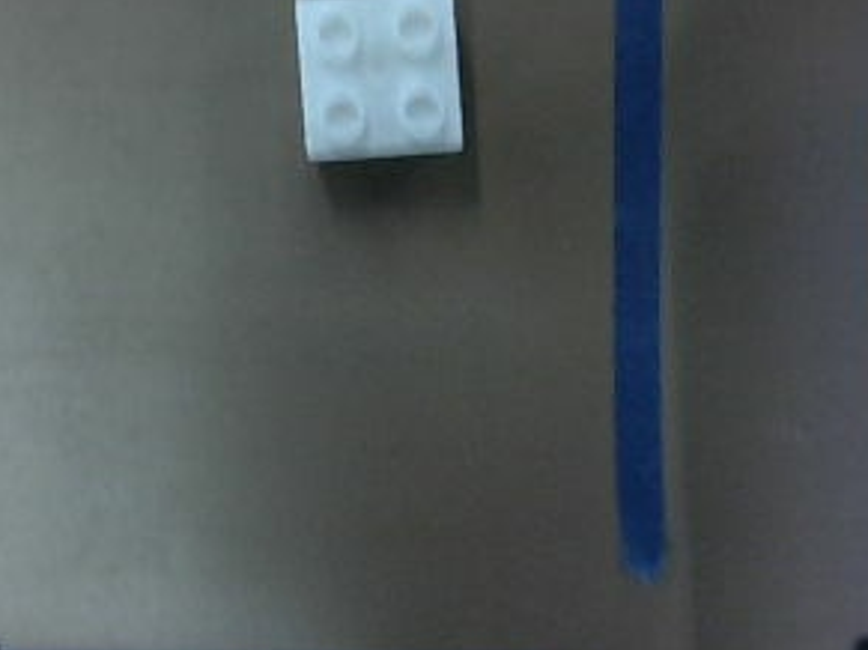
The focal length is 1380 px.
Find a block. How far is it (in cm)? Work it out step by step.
Pixel: (374, 43)
Endpoints: (303, 77), (458, 65)
Size in pixels = sqrt((458 - 303)**2 + (77 - 65)**2) = 155 px
True size ~ 3.1 cm
Depth = focal length * true size / size in pixels = 1380 * 3.1 / 155 = 27.6 cm
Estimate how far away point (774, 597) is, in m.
0.303
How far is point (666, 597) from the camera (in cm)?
30.5
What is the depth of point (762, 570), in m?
0.303
